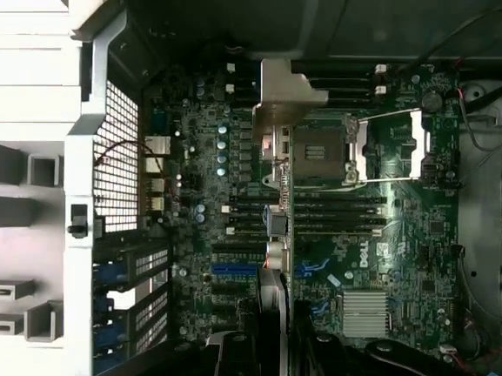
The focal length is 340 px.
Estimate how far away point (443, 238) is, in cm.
33.3
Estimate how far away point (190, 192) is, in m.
0.34
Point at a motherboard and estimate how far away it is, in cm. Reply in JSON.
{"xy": [374, 204], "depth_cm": 33.6}
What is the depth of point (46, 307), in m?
0.34
